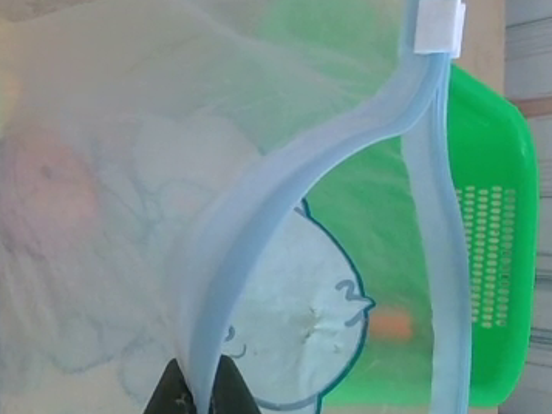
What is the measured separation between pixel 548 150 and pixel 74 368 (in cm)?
68.7

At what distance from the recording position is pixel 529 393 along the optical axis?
82.1 cm

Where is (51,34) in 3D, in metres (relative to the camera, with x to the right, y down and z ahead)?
(-0.138, -0.106, 0.352)

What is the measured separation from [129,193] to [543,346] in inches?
25.21

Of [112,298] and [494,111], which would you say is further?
[494,111]

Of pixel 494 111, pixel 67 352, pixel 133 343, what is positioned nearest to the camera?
pixel 67 352

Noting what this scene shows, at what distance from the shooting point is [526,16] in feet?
2.814

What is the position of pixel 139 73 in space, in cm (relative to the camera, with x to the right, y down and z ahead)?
(-9.0, -8.9, 38.9)

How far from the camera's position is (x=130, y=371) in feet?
1.243

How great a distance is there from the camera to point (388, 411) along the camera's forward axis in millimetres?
607

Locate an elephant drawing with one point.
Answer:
(305, 305)

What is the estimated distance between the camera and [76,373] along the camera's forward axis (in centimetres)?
35.7

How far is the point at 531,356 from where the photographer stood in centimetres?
82.2

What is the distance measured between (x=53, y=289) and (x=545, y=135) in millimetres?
698

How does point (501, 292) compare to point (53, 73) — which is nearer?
point (53, 73)

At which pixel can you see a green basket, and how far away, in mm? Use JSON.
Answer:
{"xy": [494, 212], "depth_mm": 614}

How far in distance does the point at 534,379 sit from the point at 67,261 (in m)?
0.671

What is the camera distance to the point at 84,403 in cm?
36.1

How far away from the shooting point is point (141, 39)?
397mm

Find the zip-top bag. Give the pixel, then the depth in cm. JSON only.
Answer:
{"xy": [150, 57], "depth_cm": 39.7}
